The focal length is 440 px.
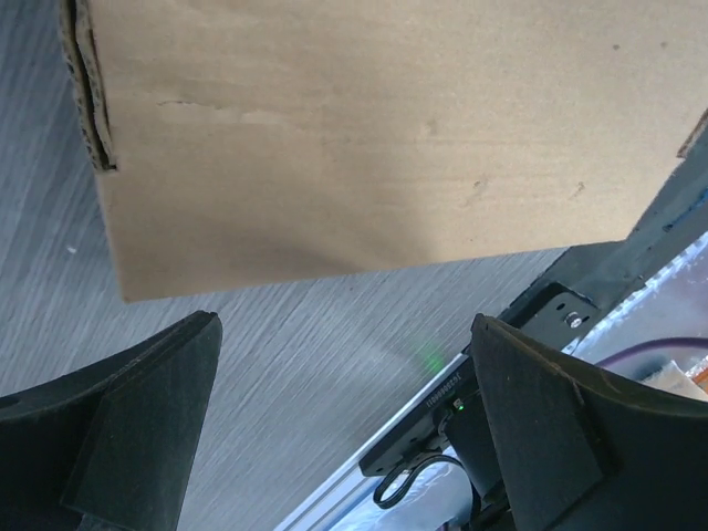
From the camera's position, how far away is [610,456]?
0.070 meters

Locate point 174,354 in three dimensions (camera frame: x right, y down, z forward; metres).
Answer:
(-0.045, 0.022, 0.108)

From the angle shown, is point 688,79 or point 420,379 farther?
point 420,379

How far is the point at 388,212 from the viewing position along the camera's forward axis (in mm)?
133

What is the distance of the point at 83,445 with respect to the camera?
0.072m

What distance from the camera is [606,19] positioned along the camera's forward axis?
0.112 meters

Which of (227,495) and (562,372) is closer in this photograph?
(562,372)

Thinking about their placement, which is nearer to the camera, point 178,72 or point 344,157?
point 178,72

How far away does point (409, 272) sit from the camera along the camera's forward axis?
20.3 centimetres

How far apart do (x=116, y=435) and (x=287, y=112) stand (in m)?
0.076

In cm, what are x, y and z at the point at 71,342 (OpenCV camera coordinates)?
(-10.3, 2.7, 15.6)

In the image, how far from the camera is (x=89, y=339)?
0.520 feet

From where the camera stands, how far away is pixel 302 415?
0.827 ft

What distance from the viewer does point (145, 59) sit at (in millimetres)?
81

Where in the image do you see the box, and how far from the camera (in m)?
[365, 133], 0.111 m

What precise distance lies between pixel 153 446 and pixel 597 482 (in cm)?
9.1

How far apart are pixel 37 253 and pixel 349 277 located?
0.111m
